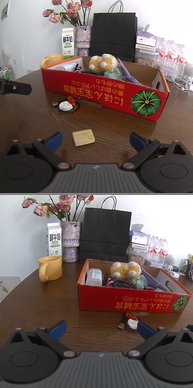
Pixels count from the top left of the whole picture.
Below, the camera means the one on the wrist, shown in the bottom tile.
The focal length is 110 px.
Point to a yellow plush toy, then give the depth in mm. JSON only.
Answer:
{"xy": [125, 270], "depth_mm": 338}

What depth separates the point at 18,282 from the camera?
0.80 meters

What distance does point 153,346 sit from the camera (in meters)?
0.06

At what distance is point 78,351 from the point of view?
172 millimetres

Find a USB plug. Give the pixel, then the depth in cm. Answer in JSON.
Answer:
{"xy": [121, 325], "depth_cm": 22.5}

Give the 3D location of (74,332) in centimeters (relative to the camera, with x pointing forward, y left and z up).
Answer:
(20.9, 4.5, -8.2)

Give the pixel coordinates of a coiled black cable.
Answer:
(123, 284)

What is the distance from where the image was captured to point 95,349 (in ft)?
0.59

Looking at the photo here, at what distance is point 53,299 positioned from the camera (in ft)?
0.98

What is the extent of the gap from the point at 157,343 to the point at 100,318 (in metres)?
0.19

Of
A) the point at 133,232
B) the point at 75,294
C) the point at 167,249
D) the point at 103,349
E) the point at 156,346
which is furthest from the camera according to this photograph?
the point at 167,249

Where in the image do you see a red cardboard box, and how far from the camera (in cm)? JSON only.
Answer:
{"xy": [132, 302], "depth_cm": 25.1}

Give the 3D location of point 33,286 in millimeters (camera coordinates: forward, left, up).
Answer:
(357, 231, 20)

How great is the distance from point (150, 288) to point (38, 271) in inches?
19.12

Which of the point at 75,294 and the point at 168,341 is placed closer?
the point at 168,341

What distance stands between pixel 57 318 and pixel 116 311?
14.4cm

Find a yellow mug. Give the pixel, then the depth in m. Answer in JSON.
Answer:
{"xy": [50, 271], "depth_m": 0.378}

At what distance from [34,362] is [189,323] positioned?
0.37m

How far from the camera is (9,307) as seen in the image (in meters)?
0.25

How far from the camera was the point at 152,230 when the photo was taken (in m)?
0.59

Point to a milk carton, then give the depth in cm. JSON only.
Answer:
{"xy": [54, 241], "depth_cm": 50.1}

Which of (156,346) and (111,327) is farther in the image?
(111,327)

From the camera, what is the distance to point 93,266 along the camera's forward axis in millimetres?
439
